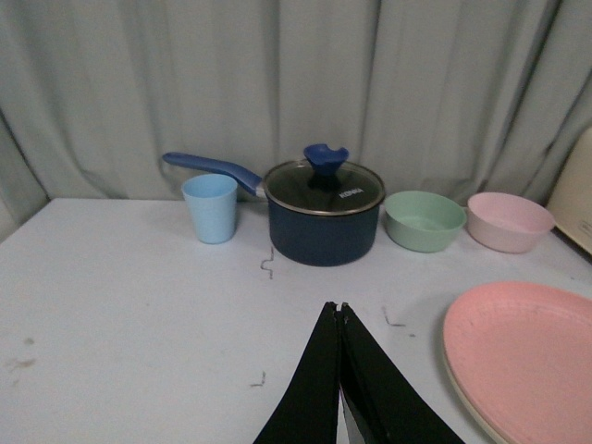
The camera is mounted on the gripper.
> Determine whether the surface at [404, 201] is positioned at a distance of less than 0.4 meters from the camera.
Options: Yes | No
No
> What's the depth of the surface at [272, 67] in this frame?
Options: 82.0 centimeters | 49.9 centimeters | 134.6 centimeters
49.9 centimeters
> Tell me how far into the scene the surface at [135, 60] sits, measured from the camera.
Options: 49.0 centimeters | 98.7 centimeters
49.0 centimeters
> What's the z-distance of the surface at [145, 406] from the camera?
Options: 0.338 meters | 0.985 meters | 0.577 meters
0.338 meters
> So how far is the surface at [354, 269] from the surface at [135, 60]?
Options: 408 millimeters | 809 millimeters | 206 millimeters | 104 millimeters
408 millimeters
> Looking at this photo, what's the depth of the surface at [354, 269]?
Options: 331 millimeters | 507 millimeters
507 millimeters
